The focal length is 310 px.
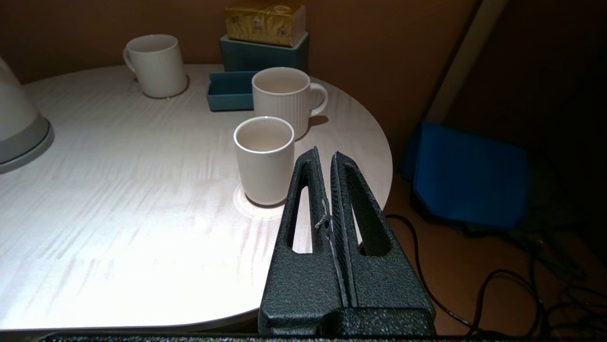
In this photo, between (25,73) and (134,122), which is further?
(25,73)

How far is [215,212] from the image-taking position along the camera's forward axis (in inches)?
15.73

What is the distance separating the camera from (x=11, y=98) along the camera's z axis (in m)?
0.437

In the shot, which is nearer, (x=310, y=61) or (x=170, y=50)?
(x=170, y=50)

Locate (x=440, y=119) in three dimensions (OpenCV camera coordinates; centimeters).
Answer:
(36.8, -13.8, 82.1)

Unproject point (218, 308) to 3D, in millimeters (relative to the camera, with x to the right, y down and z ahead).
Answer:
(-88, 141, 307)

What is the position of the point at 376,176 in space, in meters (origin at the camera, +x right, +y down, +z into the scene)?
(0.101, 0.008, 0.432)

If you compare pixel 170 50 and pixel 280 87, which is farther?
pixel 170 50

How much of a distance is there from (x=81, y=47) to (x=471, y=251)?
1.005m

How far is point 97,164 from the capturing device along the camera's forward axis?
46.7 centimetres

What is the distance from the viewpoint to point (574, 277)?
62.4cm

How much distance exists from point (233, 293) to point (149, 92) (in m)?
0.466

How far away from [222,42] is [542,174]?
2.596 feet

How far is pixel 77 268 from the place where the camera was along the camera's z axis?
1.105 feet

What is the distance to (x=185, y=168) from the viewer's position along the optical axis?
462mm

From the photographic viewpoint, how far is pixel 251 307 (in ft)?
1.009

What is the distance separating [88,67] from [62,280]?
2.015 feet

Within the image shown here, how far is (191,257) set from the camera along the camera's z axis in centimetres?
35.0

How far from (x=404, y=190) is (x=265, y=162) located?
0.560 m

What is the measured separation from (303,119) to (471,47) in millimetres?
467

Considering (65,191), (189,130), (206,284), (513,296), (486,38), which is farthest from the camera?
(486,38)

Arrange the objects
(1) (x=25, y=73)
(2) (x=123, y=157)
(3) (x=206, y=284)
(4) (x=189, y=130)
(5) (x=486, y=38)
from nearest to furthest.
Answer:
1. (3) (x=206, y=284)
2. (2) (x=123, y=157)
3. (4) (x=189, y=130)
4. (5) (x=486, y=38)
5. (1) (x=25, y=73)

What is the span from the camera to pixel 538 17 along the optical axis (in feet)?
1.987
